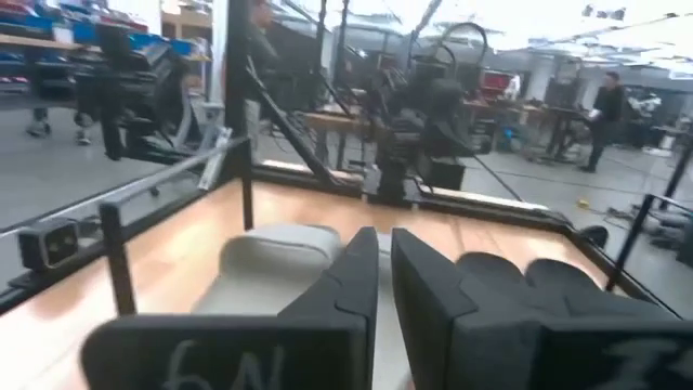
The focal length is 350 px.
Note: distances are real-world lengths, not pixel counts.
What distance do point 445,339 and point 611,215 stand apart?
3.92m

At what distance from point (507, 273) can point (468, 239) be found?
0.865 feet

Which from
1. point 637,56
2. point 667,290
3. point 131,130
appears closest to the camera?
point 131,130

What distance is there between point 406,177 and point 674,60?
4.95m

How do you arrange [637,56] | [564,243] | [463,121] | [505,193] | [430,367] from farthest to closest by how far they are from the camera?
[637,56] → [505,193] → [564,243] → [463,121] → [430,367]

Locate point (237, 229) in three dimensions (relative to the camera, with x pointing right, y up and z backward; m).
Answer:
(-0.165, -0.058, -0.541)

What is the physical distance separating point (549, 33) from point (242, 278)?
16.490ft

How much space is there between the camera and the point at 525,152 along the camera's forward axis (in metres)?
4.54

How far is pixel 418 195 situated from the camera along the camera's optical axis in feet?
2.38

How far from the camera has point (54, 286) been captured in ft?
1.16

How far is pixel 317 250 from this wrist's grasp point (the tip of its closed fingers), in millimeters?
188

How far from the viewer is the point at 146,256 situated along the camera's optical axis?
1.419 feet

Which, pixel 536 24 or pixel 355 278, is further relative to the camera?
pixel 536 24

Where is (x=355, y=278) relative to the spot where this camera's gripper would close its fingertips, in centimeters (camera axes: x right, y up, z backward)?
(-0.8, 0.0, 3.6)

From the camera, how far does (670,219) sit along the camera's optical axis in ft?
9.66

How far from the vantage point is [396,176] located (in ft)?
2.35

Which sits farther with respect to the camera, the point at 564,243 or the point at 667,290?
the point at 667,290

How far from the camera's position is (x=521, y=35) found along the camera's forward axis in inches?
167.40

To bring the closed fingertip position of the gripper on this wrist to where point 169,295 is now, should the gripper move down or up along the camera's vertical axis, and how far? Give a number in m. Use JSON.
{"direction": "down", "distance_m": 0.092}

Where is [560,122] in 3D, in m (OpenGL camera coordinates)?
(2.701, 0.858, -4.343)

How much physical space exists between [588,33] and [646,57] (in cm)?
68.0

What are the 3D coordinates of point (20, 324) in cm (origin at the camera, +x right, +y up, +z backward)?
(-28.0, -11.5, -30.0)

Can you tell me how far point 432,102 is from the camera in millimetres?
585

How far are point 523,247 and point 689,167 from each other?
354.6 cm

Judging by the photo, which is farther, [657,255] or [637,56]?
[637,56]

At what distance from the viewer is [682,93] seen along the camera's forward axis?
3.90 m

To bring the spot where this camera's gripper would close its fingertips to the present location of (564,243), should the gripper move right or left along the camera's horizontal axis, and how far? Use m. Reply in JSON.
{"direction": "right", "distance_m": 0.403}
